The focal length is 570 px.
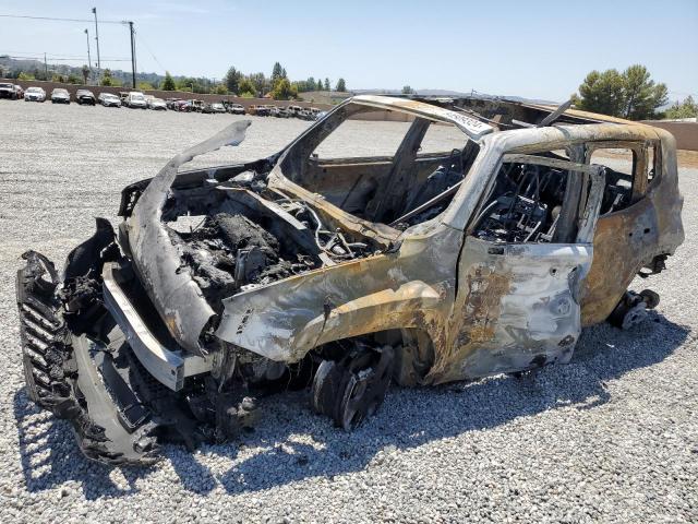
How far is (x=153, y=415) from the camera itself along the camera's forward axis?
132 inches

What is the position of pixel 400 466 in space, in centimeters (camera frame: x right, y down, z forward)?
(30, 118, 328)

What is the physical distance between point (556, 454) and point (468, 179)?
5.92 feet

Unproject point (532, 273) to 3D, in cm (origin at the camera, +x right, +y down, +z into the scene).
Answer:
(123, 8, 382)

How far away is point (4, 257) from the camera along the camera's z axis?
20.1ft

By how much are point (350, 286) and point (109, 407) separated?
1.56m

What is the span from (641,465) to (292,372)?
7.39 feet

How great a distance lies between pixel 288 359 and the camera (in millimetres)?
3094

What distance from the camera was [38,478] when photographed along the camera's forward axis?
2.95m

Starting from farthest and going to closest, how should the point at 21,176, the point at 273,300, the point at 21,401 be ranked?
the point at 21,176
the point at 21,401
the point at 273,300

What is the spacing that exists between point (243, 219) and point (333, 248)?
746 millimetres

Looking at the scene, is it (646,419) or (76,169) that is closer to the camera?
(646,419)

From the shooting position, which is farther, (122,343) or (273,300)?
(122,343)

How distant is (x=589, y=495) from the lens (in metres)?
3.21

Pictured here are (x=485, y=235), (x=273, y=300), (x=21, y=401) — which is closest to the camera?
(x=273, y=300)

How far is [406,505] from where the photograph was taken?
9.81 ft

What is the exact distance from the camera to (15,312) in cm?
480

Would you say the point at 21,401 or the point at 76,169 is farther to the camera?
the point at 76,169

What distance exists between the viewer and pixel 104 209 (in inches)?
328

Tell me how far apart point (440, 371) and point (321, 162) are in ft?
8.09

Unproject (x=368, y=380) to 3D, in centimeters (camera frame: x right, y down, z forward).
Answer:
(12, 73, 351)

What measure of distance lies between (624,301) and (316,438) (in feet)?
11.1

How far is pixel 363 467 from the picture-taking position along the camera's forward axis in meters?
3.26
